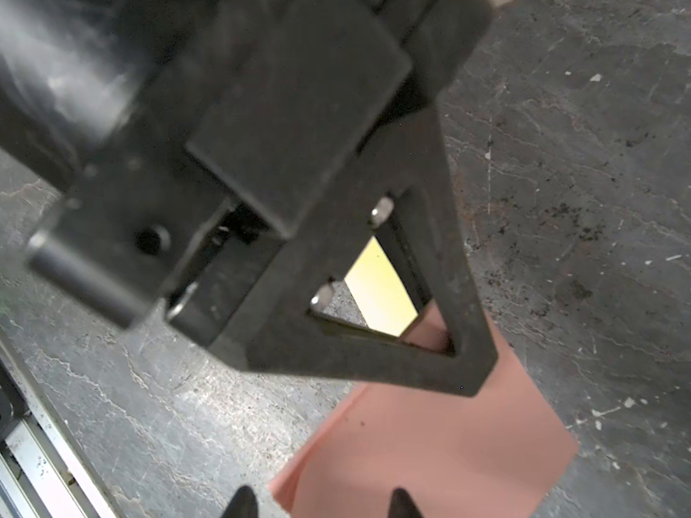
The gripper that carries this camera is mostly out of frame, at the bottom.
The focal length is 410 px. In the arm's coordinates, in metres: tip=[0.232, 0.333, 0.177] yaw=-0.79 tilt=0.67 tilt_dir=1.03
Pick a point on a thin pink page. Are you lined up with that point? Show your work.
Thin pink page: at (478, 455)
Spot straight below the gripper: (338, 488)
Offset right in the image ≈ 0.040 m
Offset up in the image ≈ 0.004 m
Image right, in the arm's axes = (cos(yaw), sin(yaw)) = (cos(-0.79), sin(-0.79)) = (0.704, -0.710)
Image up, in the arm's axes = (-sin(yaw), cos(yaw)) = (0.710, 0.704)
Move = offset right × image right + offset up × image up = 0.040 × (0.704, -0.710) + 0.004 × (0.710, 0.704) = (0.031, -0.026) m
New position = tip + move = (0.232, 0.333) + (0.031, -0.026) = (0.263, 0.307) m
Distance to move = √(0.031² + (-0.026)²) = 0.040 m
Lined up (within 0.02 m)? 0.040 ≥ 0.02, so no
